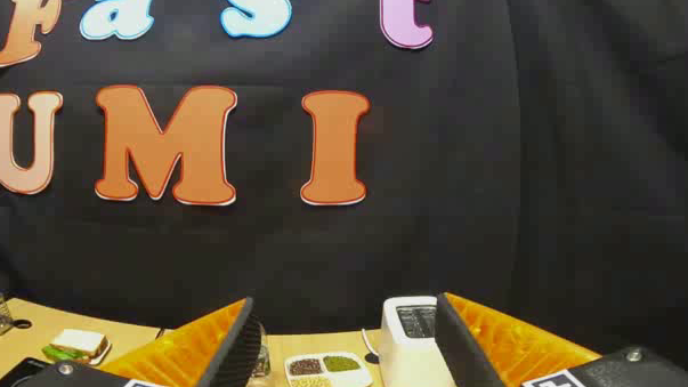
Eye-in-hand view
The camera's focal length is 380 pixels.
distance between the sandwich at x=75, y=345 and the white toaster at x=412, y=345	62.4 cm
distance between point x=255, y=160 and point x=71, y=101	52.0 cm
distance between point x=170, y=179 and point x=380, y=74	58.4 cm
